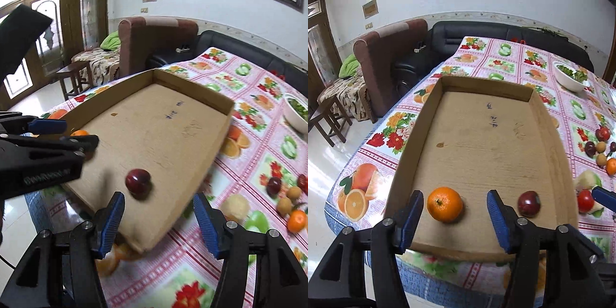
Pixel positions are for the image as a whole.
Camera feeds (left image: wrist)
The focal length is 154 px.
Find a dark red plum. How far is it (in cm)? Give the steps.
Position in the image: (138, 180)
Edge pixels: (137, 168), (137, 195)
Span in the image = 195 - 168 = 27 px
Real span: about 2.9 cm
Depth = focal length * real span / span in the image = 154 * 2.9 / 27 = 16.5 cm
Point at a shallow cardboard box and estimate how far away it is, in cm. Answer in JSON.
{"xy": [154, 133], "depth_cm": 23.5}
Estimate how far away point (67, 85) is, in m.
1.927
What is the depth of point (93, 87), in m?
1.709
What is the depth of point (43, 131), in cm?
13.8
